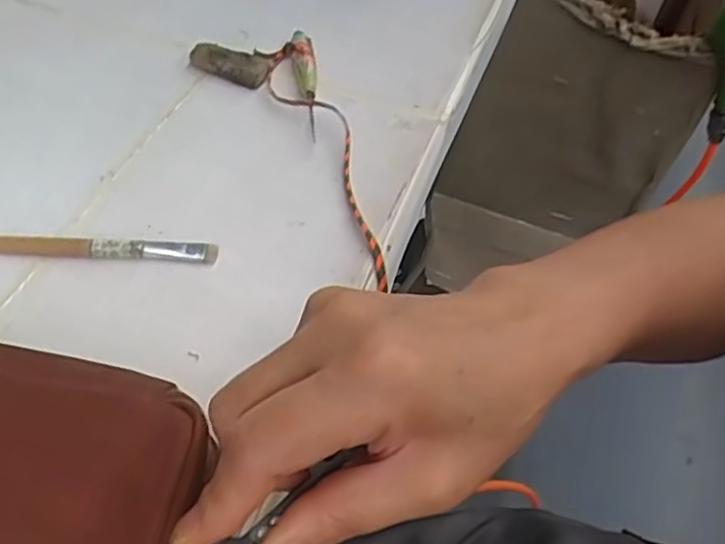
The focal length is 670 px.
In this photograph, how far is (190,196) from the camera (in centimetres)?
36.7

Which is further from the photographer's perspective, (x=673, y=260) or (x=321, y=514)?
(x=673, y=260)

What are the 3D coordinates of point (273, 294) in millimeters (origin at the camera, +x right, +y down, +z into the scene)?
(-44, 11, 331)

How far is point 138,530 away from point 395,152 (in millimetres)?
263

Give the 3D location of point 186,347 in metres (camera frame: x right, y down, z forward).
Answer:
(-0.081, 0.034, 0.304)

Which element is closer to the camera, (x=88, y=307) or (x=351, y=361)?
(x=351, y=361)

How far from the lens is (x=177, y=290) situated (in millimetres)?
328

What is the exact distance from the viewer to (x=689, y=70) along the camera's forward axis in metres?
0.682

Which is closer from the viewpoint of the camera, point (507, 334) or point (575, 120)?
point (507, 334)

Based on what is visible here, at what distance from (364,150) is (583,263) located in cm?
16.0

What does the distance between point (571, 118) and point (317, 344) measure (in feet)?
2.174

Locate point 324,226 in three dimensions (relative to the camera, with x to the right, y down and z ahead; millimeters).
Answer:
(-20, -25, 361)

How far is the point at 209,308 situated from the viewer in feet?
1.061

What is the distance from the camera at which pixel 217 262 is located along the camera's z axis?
339 millimetres

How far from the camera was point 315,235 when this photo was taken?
358mm

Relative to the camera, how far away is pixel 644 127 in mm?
755

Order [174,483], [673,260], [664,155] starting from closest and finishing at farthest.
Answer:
[174,483] → [673,260] → [664,155]

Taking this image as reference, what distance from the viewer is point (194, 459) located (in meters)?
0.214

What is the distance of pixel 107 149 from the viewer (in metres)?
0.375

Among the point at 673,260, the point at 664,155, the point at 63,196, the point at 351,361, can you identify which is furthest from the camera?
the point at 664,155

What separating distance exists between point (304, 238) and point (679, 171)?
0.574 meters

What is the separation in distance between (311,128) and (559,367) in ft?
0.754

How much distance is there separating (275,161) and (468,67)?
161 millimetres
